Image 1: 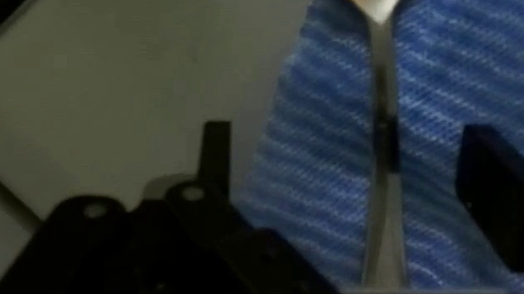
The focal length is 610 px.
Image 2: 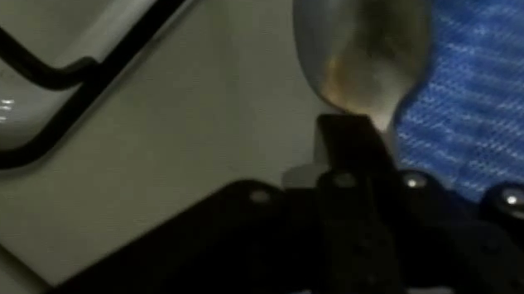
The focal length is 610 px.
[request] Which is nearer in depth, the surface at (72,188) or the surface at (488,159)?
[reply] surface at (488,159)
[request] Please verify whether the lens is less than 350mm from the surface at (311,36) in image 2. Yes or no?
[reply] Yes
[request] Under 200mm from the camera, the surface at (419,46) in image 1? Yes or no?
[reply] Yes
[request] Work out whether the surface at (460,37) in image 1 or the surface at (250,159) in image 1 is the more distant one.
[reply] surface at (250,159) in image 1
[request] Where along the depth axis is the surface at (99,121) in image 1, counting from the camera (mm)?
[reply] 198
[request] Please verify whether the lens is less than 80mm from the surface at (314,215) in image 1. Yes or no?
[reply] No
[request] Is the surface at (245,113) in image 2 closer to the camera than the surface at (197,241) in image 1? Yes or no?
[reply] No
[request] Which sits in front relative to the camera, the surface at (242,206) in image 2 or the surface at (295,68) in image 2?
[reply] surface at (242,206) in image 2
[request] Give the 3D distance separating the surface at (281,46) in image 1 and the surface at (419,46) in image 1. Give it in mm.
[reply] 41
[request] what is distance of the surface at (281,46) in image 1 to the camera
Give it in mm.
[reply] 185
